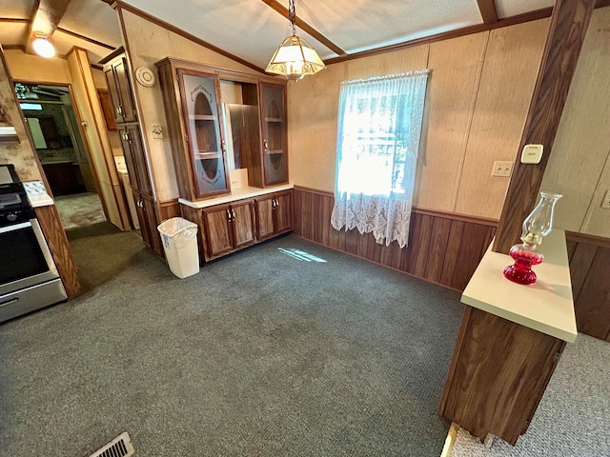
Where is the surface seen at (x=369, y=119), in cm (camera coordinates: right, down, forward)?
(64, -109, 257)

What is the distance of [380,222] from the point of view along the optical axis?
109 inches

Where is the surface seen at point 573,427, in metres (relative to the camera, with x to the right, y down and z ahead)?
(1.42, 1.05, 1.36)

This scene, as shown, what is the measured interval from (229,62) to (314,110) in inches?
44.8

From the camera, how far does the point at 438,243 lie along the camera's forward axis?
254cm

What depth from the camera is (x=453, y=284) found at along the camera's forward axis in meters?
2.55

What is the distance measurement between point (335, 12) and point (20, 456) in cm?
328

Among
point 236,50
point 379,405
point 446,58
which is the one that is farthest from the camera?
point 236,50

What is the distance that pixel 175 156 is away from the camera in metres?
2.79

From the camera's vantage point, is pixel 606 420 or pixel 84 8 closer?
pixel 606 420

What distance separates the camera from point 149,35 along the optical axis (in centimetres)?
244

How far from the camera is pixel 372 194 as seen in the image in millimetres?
2766

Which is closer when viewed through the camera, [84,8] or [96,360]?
[96,360]

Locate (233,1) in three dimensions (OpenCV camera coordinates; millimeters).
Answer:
(-555, -1778, 2012)

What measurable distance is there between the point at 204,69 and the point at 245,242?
74.7 inches

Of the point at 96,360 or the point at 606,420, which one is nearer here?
the point at 606,420

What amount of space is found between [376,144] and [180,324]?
7.94 ft

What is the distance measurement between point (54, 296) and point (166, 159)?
1607 millimetres

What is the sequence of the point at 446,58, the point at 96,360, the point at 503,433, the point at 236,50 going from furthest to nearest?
the point at 236,50
the point at 446,58
the point at 96,360
the point at 503,433

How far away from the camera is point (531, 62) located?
1.80 m

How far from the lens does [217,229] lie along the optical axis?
2.94m

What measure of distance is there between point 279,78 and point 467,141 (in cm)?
230

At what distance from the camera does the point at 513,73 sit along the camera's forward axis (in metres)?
1.88
